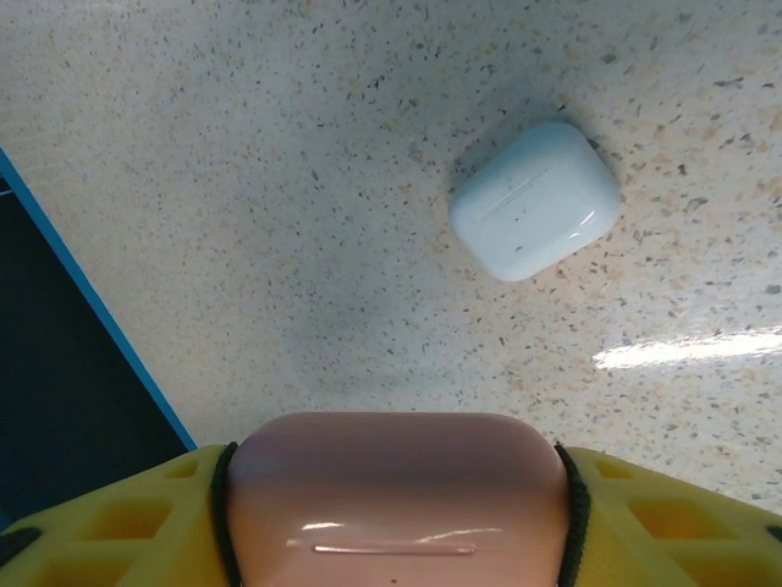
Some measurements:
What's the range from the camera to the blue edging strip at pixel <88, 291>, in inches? Close to 21.9 in.
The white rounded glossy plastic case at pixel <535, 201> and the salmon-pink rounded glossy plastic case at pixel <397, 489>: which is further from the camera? It would be the white rounded glossy plastic case.
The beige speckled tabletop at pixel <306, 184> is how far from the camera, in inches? Roughly 9.9 in from the viewpoint.
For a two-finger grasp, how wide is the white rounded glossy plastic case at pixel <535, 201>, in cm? Around 5.6 cm, I'd say.
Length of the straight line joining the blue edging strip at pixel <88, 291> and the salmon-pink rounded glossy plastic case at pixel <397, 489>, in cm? I get 60.3 cm.
